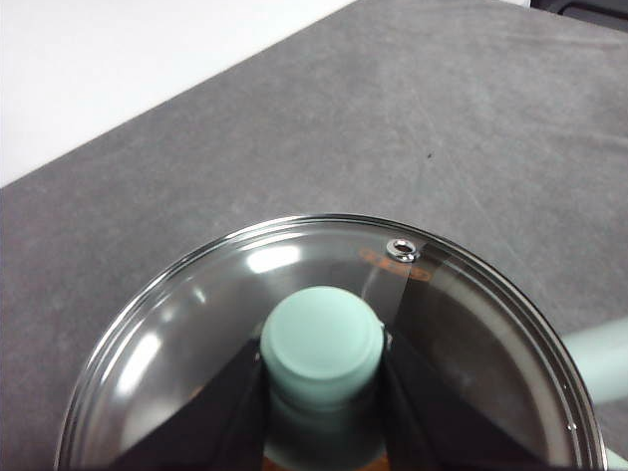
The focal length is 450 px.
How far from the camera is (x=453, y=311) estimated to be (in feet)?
0.543

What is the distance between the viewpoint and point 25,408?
0.294m

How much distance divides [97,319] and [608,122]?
19.94 inches

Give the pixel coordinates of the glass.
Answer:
(196, 325)

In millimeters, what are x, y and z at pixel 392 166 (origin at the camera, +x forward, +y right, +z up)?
(432, 75, 66)

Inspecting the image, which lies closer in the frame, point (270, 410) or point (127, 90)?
point (270, 410)

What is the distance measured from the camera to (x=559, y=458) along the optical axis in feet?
0.432

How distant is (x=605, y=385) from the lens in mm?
172

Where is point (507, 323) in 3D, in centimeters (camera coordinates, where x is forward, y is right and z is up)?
(15.7, 6.7, -3.1)

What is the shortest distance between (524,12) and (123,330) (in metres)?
0.689

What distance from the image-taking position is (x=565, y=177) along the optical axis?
409 mm

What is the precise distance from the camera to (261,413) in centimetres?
9.7

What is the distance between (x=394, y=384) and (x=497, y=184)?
36.0 centimetres

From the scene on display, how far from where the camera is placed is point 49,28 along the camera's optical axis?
405mm

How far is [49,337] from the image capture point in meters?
0.328

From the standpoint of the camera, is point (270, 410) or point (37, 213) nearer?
point (270, 410)

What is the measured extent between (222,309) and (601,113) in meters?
0.473
